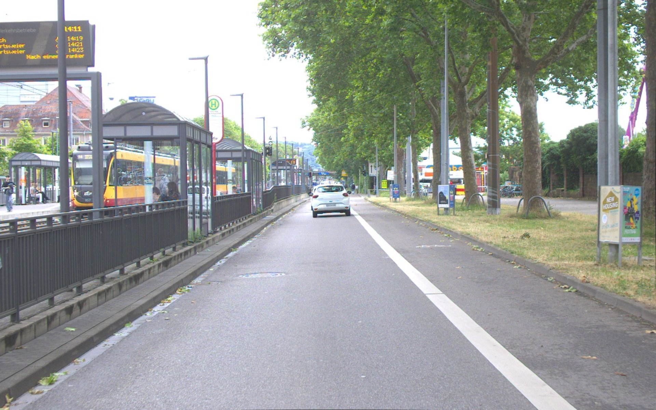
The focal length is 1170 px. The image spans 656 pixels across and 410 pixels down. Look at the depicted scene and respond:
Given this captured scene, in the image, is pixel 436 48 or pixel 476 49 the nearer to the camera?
pixel 476 49

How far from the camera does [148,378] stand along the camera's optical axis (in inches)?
366

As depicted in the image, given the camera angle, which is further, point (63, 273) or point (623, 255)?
point (623, 255)

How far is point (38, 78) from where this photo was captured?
1568 centimetres

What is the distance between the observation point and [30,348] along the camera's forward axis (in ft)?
33.6

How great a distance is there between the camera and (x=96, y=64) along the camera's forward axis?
1562 centimetres

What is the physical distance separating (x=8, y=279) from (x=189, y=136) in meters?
15.5

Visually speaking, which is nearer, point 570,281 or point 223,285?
point 570,281

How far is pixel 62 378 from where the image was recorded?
30.2 feet

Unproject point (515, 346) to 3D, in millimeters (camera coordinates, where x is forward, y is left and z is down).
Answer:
(10620, -1723, 1312)

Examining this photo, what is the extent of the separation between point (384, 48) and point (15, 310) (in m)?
47.0

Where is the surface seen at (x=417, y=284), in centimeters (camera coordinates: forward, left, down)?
(1682, -131, 119)

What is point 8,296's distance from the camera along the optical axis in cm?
1028

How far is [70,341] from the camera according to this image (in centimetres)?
1077

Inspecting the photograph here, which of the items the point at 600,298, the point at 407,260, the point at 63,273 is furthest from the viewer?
the point at 407,260

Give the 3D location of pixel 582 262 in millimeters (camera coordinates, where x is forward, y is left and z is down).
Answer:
(18564, -4064, 971)

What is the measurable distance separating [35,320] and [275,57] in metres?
26.6

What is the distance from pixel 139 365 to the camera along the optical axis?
10.0 meters

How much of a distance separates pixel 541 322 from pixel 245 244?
16965 millimetres

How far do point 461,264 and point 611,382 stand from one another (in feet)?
37.4

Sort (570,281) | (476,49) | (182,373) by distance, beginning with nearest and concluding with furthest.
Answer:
(182,373) → (570,281) → (476,49)

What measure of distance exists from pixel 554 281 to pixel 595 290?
5.40 feet

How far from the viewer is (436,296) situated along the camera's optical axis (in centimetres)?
1518
